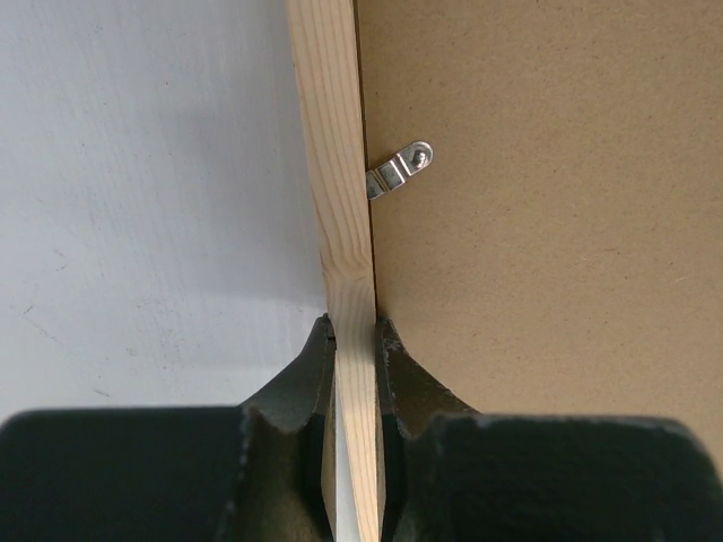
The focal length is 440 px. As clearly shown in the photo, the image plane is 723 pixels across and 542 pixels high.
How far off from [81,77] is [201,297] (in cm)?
7.4

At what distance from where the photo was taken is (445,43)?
10.2 cm

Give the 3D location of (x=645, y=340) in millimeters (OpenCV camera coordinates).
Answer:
(93, 19, 146)

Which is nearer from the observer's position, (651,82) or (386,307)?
(651,82)

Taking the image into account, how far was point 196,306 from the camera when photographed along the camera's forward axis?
0.522ft

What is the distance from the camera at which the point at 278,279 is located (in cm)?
15.1

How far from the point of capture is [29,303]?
163mm

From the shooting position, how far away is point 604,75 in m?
0.104

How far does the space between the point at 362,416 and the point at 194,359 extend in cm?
7.2

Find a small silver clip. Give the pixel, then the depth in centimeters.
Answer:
(398, 171), 11.8 centimeters

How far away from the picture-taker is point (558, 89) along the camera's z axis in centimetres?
10.6

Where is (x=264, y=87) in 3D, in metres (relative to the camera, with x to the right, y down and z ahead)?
(-0.026, -0.052, 0.118)

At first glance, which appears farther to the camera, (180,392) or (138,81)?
(180,392)

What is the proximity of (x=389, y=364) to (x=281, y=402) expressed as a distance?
0.101 ft

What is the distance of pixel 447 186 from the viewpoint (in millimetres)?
120

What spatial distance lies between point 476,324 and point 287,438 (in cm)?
10.9

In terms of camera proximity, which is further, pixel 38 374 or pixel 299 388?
pixel 38 374

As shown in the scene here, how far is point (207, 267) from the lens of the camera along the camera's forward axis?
15.0 centimetres
